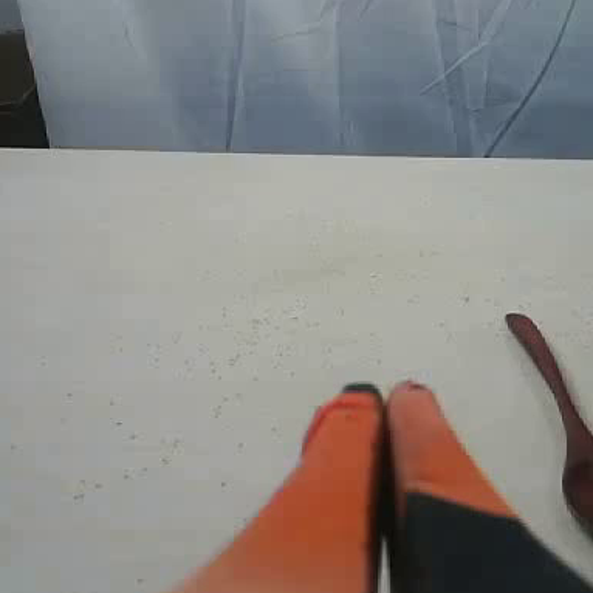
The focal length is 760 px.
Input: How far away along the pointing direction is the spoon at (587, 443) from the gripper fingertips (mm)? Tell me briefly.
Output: 207mm from the fingertips.
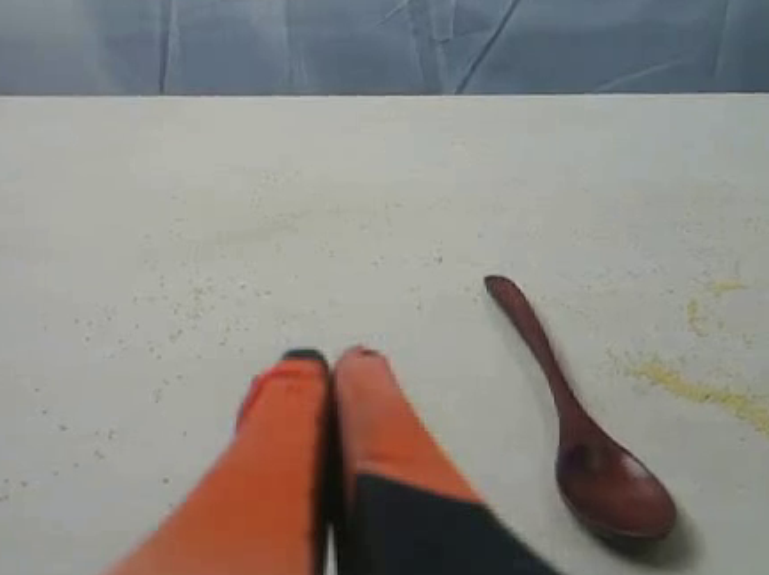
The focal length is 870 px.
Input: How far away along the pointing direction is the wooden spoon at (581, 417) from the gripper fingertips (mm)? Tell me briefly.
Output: 210mm from the fingertips.
